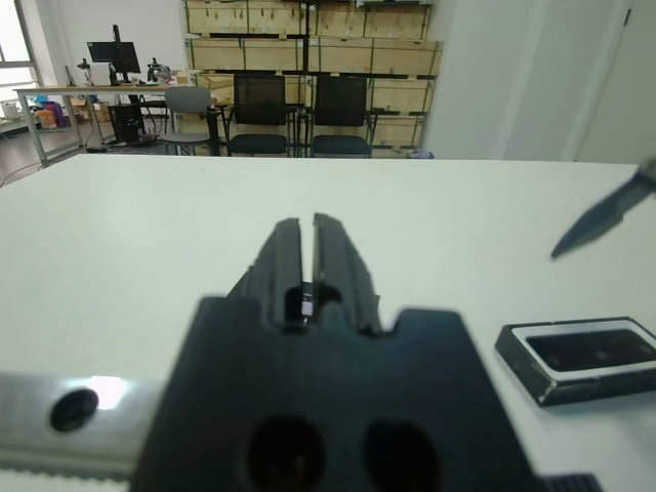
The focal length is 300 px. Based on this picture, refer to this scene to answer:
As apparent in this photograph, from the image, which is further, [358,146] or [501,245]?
[358,146]

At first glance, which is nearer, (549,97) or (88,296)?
(88,296)

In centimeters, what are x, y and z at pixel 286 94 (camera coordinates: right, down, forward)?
(-25.0, -144.9, 285.9)

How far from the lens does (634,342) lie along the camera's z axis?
0.204 meters

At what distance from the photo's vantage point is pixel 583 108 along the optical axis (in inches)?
81.36

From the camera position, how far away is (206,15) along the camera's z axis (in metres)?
2.838

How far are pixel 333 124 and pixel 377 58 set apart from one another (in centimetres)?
70.5

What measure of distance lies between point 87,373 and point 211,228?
0.706ft

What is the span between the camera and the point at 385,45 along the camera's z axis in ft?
8.858

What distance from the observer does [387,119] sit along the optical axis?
2984 mm

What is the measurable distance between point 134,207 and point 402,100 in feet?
9.892

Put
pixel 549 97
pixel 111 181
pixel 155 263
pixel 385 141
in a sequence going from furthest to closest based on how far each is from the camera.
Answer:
pixel 385 141 → pixel 549 97 → pixel 111 181 → pixel 155 263

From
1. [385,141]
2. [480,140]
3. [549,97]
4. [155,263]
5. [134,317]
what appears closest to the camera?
[134,317]

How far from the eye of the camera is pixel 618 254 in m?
0.351

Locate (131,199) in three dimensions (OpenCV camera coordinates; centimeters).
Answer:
(-27.4, -7.3, 45.6)

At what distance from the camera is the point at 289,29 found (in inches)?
111.85

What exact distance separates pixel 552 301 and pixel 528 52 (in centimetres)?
267.7

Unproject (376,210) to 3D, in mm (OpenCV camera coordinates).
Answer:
(92, -54, 437)

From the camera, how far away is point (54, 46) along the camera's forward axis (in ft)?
11.775

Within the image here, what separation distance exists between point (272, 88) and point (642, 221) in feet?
8.884

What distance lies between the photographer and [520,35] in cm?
211.0

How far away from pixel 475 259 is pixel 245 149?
2507mm

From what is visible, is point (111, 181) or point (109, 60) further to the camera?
point (109, 60)
